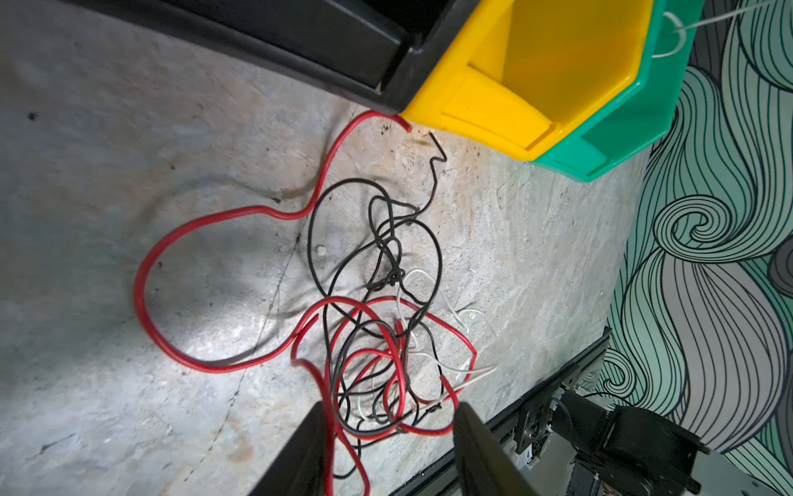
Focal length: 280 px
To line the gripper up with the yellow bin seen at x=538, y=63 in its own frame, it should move 0.098 metres to the right and 0.111 metres up.
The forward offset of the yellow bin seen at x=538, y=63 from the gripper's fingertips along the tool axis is 0.150 metres.
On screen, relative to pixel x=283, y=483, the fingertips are higher.
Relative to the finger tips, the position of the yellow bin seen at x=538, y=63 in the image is higher.
